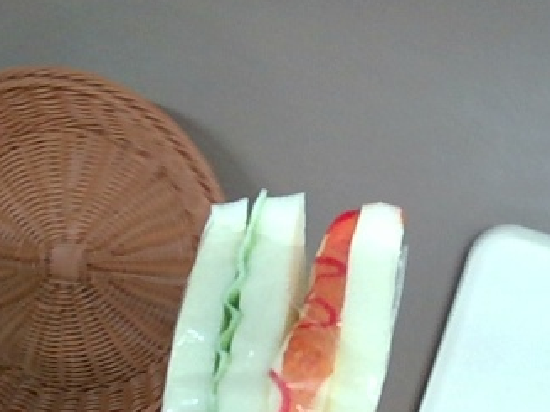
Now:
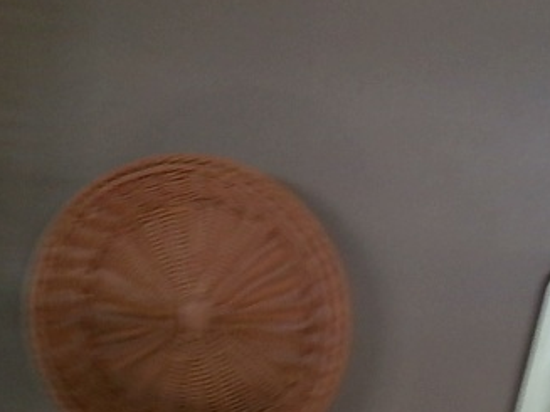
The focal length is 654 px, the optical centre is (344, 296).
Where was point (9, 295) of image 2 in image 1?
out of view
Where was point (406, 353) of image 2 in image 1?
hidden
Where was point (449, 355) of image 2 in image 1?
hidden
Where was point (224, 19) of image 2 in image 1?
out of view
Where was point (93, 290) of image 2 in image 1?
out of view
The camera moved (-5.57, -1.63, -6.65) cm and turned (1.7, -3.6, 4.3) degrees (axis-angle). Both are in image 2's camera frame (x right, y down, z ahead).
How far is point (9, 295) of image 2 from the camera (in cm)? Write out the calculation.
In image 1: out of view, so can't triangulate
Depth by eye ≈ 64.8 cm
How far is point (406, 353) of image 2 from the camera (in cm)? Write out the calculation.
In image 1: hidden, so can't triangulate
Depth by eye ≈ 62.2 cm
